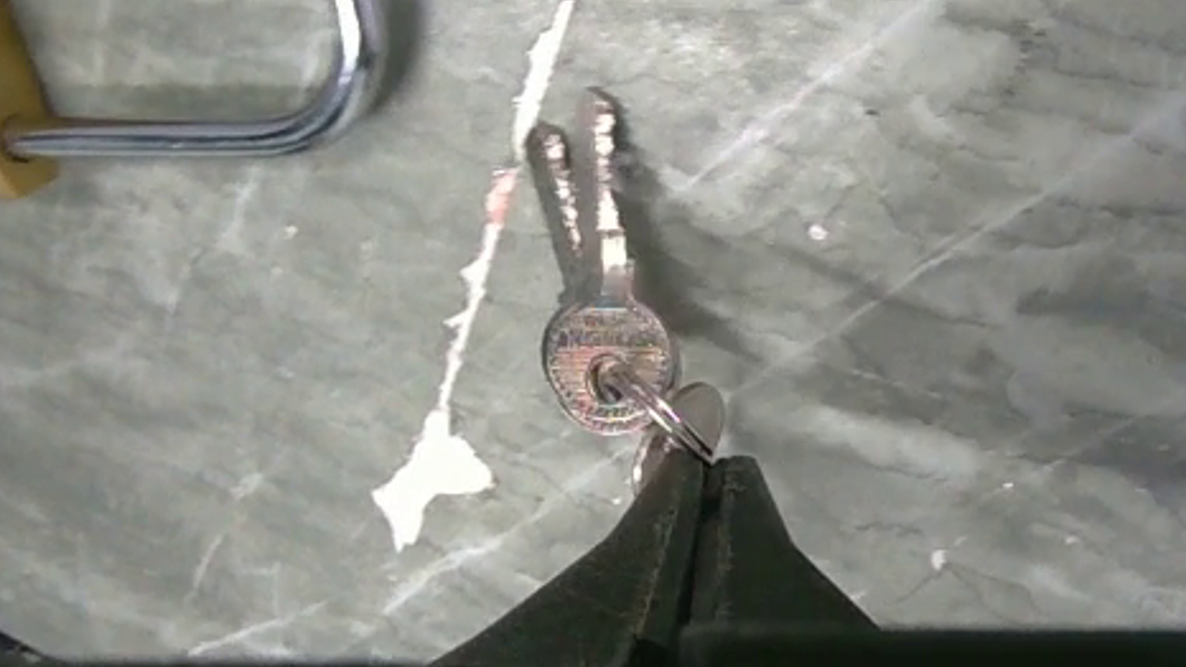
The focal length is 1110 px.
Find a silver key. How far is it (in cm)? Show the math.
Location: (606, 339)
Edge pixels: (553, 128), (629, 431)
Size in the image = √((629 - 553)² + (431 - 128)²) = 312 px
Physical size ≈ 4.4 cm
Distance = focal length × physical size / size in the image = 1110 × 4.4 / 312 = 15.7 cm
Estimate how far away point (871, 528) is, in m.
0.176
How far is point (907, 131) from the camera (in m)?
0.140
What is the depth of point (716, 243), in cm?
15.6
